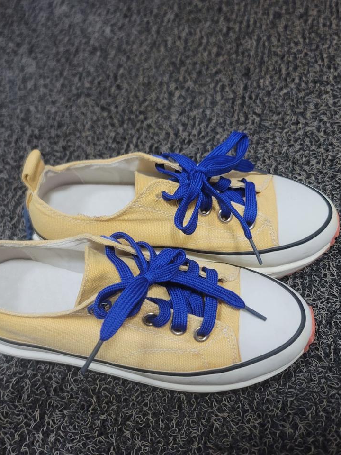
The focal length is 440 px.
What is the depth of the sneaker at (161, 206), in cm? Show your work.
Edge pixels: (22, 166), (339, 218)
True size across the view ~ 25.2 cm
Size in pixels = sqrt((339 - 22)**2 + (218 - 166)**2) = 321 px
Distance from the camera = focal length * true size / size in pixels = 440 * 25.2 / 321 = 34.5 cm
